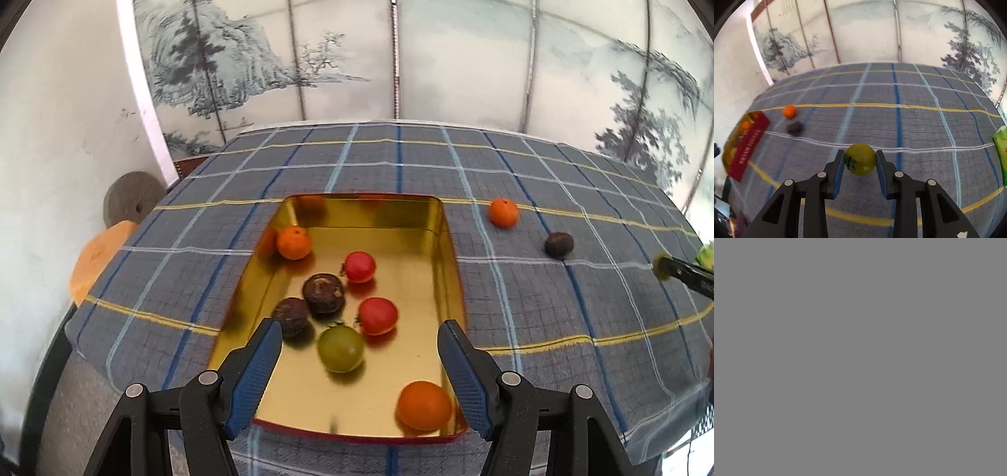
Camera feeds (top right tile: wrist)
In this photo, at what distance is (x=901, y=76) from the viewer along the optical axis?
13.19 inches

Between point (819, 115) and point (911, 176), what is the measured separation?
0.229 metres

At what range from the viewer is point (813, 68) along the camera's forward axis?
113.3 centimetres

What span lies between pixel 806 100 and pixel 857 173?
29.2 centimetres

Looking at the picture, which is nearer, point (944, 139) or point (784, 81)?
point (944, 139)

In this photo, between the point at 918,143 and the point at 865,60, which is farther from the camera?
the point at 865,60

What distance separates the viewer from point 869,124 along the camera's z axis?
0.694 ft

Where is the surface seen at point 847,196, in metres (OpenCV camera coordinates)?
(-0.016, 0.097, 0.129)

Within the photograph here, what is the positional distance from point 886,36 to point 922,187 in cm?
86.2

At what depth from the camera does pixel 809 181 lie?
0.063 m

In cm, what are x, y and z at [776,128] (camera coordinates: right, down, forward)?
(-23.1, 1.0, 25.3)

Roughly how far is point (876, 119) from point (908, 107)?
0.079m

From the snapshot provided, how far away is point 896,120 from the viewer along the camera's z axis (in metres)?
0.206

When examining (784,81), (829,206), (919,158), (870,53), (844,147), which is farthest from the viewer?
(870,53)

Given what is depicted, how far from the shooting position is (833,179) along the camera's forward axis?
7.0 cm

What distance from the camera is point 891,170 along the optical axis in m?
0.081

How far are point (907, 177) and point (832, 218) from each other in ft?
0.386

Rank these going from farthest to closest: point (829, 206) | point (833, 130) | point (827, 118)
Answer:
1. point (827, 118)
2. point (833, 130)
3. point (829, 206)

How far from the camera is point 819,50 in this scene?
87.6 cm

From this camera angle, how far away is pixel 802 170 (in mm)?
164

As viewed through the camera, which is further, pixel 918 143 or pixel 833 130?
pixel 833 130

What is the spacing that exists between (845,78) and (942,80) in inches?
13.98

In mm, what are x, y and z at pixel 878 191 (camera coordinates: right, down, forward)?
(25, 88, 128)
